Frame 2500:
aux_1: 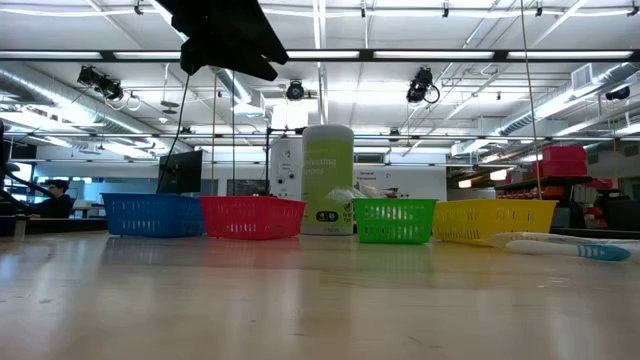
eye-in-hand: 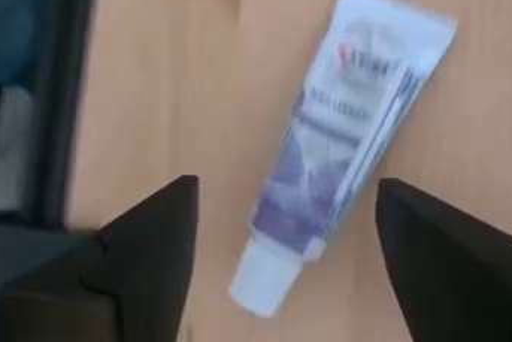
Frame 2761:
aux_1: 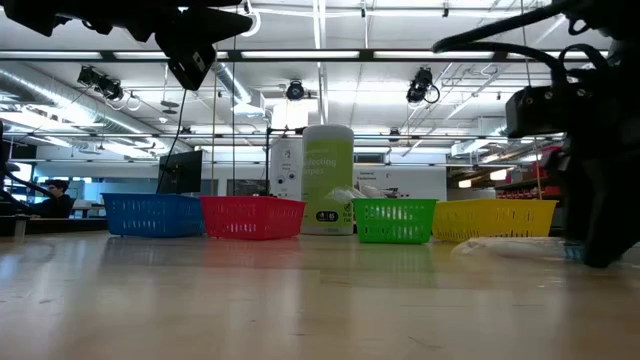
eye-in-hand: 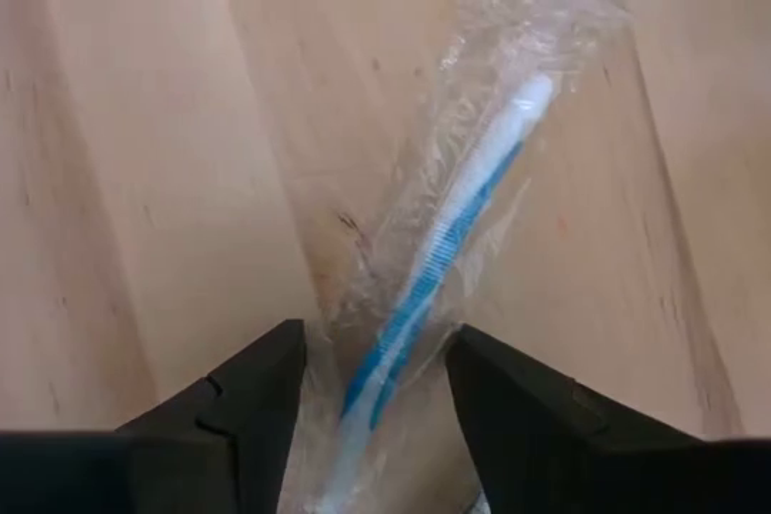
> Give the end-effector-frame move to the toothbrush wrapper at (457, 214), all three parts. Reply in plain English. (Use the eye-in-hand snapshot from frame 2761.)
Relative to the gripper's fingertips, the toothbrush wrapper at (457, 214) is positioned 16 millimetres to the right, 29 millimetres up and 4 millimetres forward.
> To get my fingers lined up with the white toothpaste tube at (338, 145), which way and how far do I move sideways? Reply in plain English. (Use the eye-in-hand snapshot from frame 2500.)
The horizontal offset in the image from the tool tip to the white toothpaste tube at (338, 145) is 14 millimetres to the right.
